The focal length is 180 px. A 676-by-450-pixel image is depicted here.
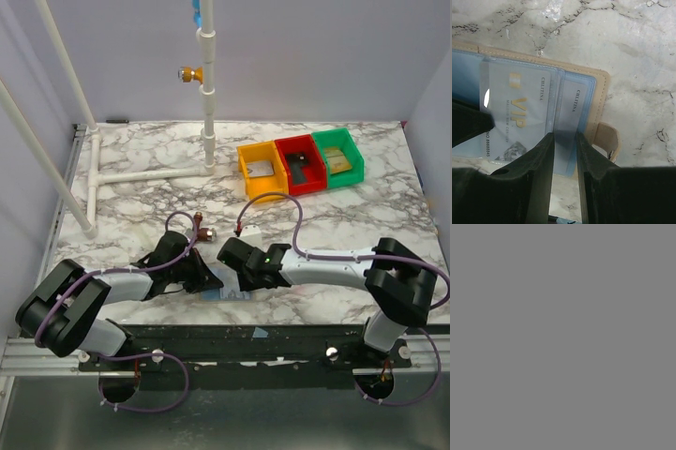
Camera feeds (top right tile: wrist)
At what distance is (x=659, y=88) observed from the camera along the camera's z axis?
0.453 feet

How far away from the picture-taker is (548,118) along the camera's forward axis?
14.9cm

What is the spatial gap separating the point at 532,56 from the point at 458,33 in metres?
0.06

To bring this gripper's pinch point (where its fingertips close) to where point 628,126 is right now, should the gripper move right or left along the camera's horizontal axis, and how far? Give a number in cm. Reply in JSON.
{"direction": "right", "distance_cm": 5.4}

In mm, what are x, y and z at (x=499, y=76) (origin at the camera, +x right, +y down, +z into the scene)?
(-48, -27, 140)

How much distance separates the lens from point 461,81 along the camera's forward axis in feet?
0.48

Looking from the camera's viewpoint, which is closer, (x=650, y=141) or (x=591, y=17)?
(x=591, y=17)

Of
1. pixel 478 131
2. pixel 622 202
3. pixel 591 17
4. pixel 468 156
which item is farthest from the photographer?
pixel 468 156

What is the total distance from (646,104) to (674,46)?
46mm

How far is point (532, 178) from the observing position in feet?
0.23

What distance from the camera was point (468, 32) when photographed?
0.456ft

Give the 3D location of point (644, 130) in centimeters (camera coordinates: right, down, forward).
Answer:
(6.8, 1.6, 15.2)

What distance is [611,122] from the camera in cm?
15.3

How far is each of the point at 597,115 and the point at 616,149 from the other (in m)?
0.03

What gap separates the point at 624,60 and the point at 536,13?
71 mm

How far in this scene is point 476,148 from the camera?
0.571 feet

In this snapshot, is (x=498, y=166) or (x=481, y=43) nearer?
(x=481, y=43)

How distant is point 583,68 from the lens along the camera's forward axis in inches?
5.43

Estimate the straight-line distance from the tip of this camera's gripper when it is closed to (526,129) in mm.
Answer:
32

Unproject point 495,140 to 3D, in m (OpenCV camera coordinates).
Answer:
(-0.059, 0.025, 0.160)

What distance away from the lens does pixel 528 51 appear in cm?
13.9

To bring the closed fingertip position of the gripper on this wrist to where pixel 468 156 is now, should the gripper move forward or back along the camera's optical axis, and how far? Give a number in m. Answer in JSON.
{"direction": "forward", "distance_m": 0.032}

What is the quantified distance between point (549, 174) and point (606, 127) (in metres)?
0.06

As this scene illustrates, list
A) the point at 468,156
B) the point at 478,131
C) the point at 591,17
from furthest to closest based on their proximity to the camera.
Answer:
the point at 468,156 > the point at 478,131 > the point at 591,17

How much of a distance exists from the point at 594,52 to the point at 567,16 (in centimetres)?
3.1

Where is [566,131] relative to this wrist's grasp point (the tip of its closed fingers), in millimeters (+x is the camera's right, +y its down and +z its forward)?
(2, -4, 3)

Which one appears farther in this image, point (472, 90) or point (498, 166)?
point (498, 166)
